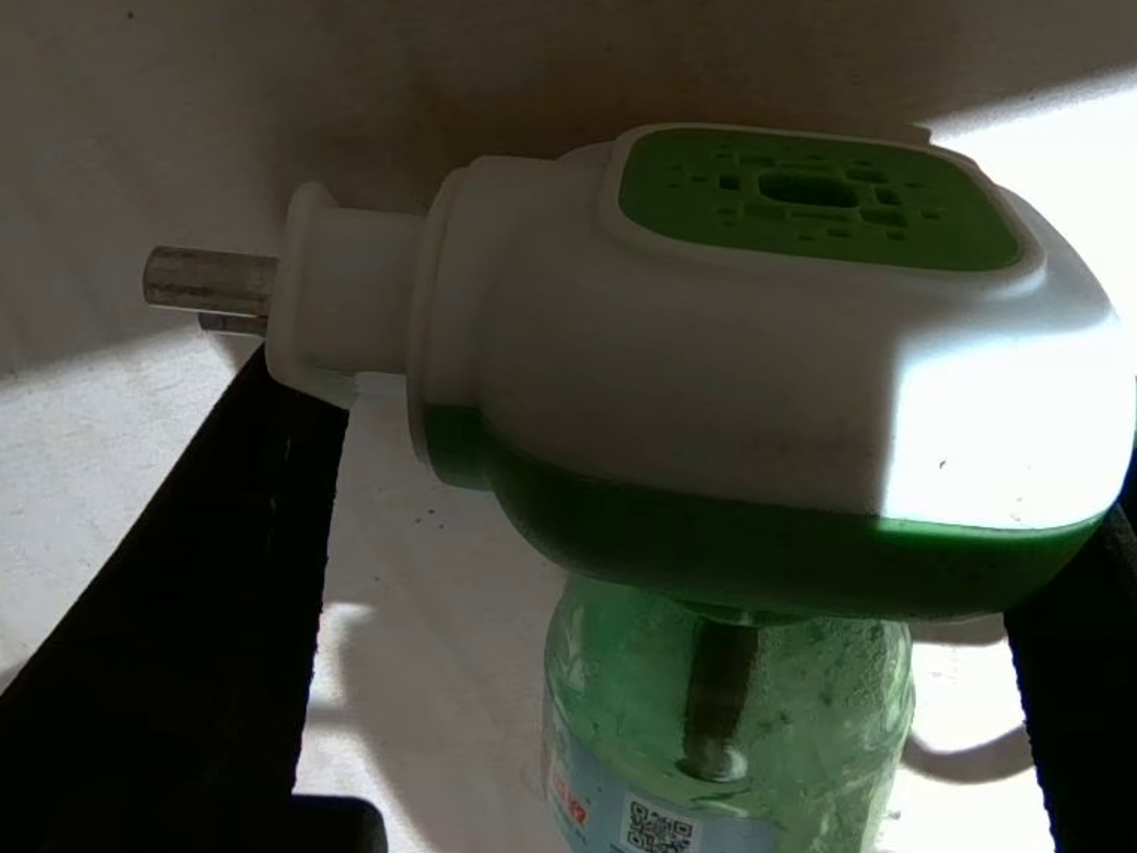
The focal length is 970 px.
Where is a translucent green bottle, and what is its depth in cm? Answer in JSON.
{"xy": [728, 714], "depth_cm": 11.5}
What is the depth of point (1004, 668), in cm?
14.6
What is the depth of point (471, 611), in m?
0.152
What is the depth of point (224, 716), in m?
0.083
